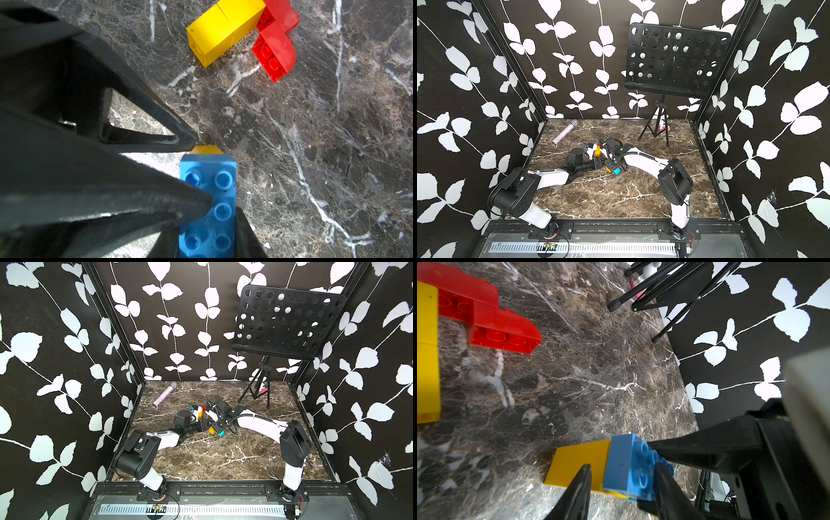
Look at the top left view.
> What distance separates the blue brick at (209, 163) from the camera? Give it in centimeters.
Approximately 7.5 centimeters.
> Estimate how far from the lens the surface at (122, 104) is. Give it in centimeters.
18.0 centimeters or so.
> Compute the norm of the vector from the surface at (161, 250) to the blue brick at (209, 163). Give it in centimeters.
approx 4.0 centimeters
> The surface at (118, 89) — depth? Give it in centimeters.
Estimated at 7.6 centimeters.
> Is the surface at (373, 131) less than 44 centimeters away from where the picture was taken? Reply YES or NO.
YES
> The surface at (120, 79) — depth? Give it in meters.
The depth is 0.073 meters.
